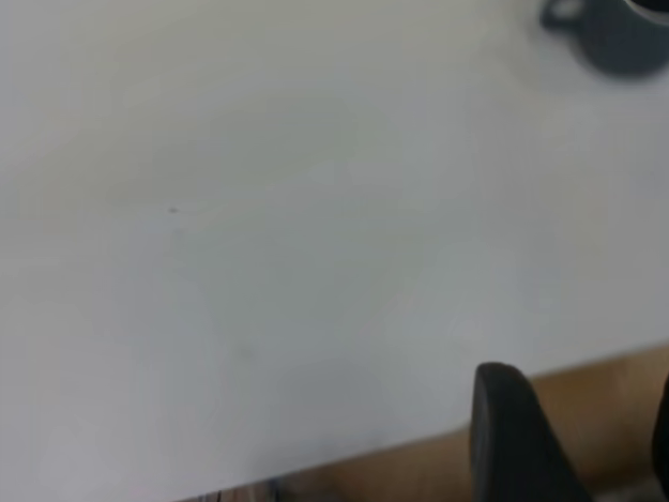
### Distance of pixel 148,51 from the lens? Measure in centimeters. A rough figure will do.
60 cm

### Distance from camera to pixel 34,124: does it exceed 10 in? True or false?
true

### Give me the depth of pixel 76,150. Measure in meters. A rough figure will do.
0.58 m

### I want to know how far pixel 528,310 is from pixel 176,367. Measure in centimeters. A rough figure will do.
29 cm

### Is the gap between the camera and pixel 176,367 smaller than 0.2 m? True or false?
false

